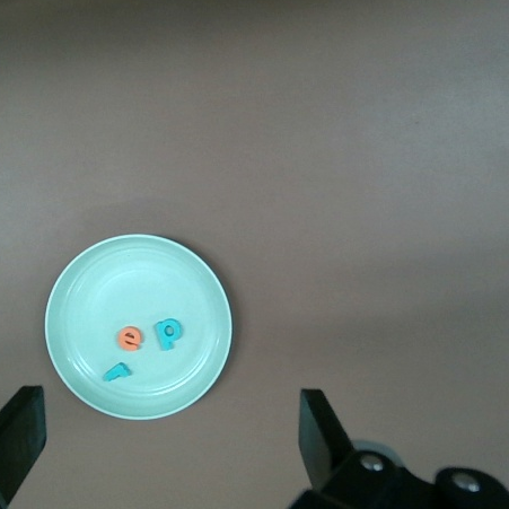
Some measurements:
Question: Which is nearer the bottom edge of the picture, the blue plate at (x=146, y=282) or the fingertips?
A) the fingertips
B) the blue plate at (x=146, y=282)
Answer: A

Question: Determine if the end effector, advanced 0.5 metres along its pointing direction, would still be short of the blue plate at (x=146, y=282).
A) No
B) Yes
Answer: A

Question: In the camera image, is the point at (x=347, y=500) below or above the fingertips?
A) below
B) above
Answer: A

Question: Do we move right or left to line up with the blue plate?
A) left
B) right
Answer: A

